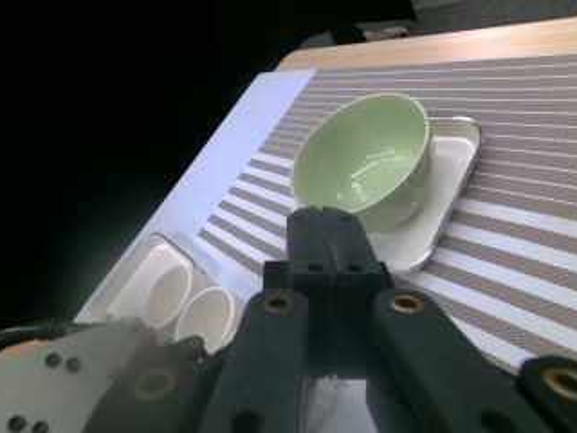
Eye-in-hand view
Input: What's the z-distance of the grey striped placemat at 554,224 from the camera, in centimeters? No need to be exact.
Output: 26cm
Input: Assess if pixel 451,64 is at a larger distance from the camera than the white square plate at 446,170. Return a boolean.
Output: true
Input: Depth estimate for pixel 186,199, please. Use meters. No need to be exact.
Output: 0.57m
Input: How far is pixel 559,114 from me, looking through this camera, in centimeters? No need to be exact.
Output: 30cm
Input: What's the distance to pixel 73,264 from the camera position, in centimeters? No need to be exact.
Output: 120cm
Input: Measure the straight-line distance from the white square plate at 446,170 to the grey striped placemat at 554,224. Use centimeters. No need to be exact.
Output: 9cm
